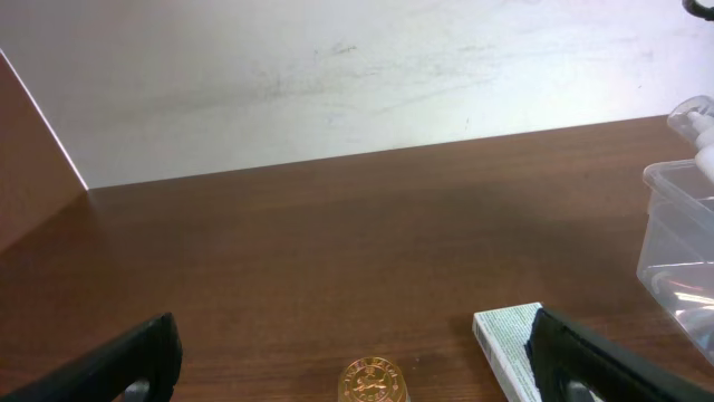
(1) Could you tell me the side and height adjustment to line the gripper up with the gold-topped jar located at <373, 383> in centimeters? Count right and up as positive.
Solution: (+0.9, -11.0)
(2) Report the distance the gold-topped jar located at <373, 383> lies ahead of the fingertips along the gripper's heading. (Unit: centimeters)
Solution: 6.8
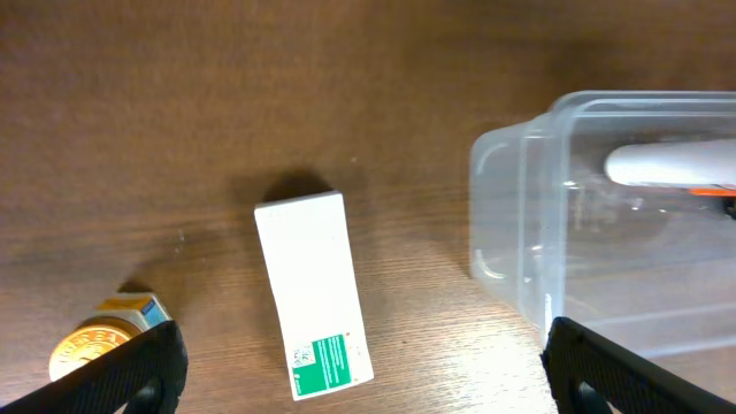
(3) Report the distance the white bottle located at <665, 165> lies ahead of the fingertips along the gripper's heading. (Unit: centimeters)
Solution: 15.7
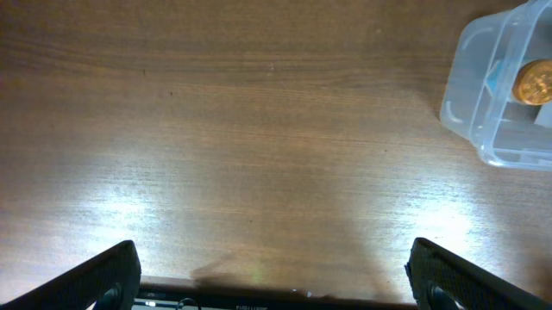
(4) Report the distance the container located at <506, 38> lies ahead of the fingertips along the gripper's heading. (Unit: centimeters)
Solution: 16.4
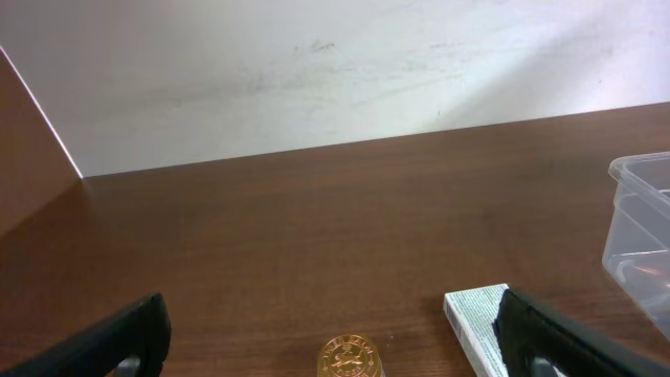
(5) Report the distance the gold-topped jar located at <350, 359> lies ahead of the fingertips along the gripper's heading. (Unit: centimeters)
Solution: 6.8
